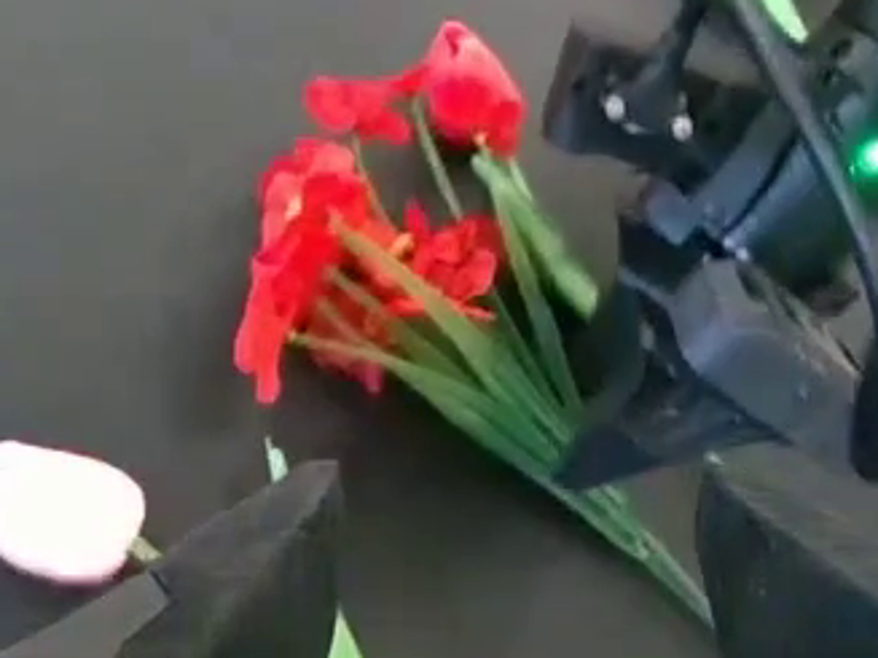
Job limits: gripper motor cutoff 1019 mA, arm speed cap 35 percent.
- In the gripper's own coordinates, how far up or down is the spot seen at <49, 511> from its approach axis?
- 2.4 inches down relative to the gripper axis.
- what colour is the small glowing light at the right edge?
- Green
- Is the spot seen at <49, 511> left or right of the robot hand?
- Left, as far as I can tell.
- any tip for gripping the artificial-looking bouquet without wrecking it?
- Grip stems lightly, avoid the petals
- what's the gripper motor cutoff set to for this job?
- The gripper motor cutoff is set to 1019 mA.
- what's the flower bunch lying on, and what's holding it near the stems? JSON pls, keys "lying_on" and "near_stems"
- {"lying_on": "dark flat surface", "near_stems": "black robot gripper"}
